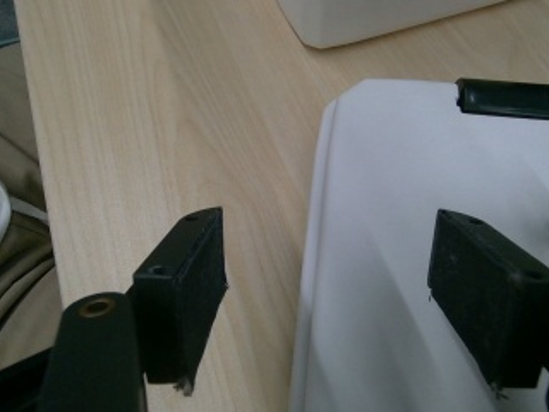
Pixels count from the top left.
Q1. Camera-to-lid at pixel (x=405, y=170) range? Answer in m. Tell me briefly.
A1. 0.142 meters.

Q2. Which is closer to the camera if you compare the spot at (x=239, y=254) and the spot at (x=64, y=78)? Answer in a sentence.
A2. The spot at (x=239, y=254) is nearer.

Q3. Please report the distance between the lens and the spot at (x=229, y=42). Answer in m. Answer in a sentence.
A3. It's roughly 0.213 meters from the lens.

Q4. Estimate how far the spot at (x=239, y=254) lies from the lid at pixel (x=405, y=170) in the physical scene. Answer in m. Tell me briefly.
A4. ~0.077 meters

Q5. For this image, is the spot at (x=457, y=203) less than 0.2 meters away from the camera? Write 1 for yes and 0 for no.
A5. 1

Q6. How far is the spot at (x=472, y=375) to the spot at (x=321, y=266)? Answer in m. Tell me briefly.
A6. Around 0.057 meters, point to point.

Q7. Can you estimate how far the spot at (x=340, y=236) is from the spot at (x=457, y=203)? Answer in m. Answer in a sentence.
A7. They're about 0.046 meters apart.

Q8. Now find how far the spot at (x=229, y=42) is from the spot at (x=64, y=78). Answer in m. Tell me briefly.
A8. Approximately 0.093 meters.

